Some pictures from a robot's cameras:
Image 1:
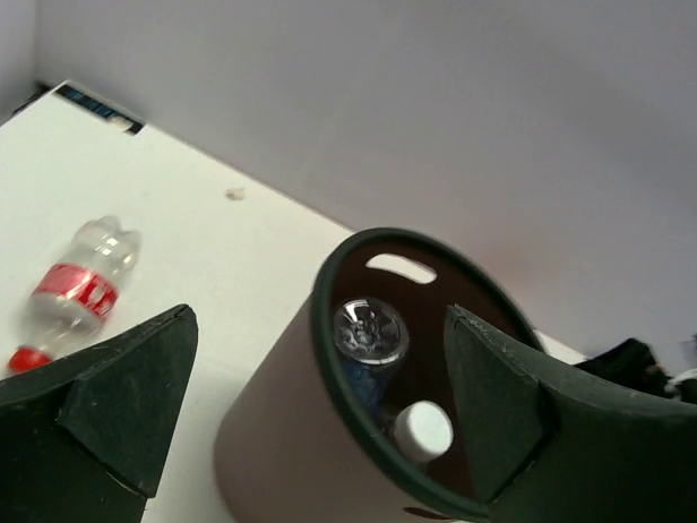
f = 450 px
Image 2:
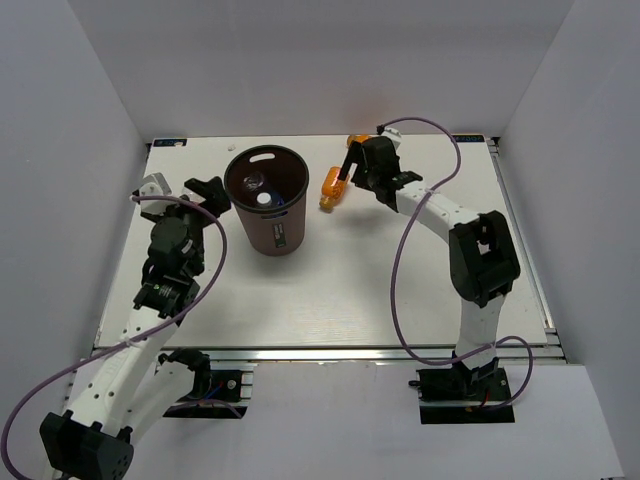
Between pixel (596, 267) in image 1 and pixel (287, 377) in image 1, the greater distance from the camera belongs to pixel (596, 267) in image 1.
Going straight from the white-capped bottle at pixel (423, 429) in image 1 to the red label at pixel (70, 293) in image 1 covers 0.310 metres.
